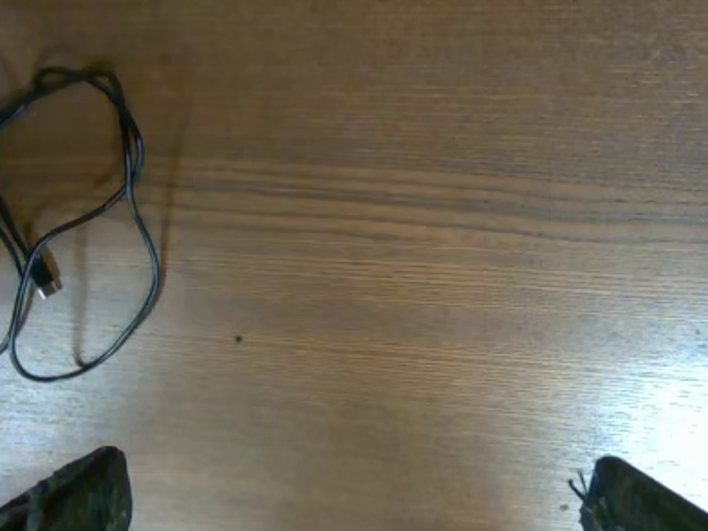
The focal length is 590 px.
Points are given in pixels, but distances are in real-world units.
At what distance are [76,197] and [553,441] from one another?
304 mm

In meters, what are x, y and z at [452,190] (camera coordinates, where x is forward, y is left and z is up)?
(0.297, -0.050, 0.038)

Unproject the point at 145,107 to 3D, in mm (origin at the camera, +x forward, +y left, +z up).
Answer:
(313, 111, 84)

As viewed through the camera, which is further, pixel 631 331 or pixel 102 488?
pixel 631 331

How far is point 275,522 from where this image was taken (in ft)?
1.25

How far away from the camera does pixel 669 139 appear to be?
27.2cm

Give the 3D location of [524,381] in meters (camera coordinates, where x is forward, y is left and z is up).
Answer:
(0.321, -0.094, -0.064)

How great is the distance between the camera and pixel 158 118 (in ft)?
1.03

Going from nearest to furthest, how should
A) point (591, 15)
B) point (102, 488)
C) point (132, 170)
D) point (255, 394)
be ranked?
point (102, 488) → point (591, 15) → point (132, 170) → point (255, 394)

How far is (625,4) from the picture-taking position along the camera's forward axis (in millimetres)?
259

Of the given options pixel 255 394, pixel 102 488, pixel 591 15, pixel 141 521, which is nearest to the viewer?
pixel 102 488

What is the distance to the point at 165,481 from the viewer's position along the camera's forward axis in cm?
38.6

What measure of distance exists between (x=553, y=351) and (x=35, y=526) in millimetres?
285

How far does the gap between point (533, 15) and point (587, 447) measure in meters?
0.23

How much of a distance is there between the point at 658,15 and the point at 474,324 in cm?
17.1

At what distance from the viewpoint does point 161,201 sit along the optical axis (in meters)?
0.33

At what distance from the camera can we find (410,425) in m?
0.34

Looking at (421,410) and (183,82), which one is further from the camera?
(421,410)

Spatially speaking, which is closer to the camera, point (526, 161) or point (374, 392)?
point (526, 161)

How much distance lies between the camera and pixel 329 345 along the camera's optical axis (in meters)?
0.34

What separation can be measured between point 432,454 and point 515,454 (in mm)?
48

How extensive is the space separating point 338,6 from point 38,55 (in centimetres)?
16.5

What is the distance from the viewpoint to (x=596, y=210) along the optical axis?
287 mm
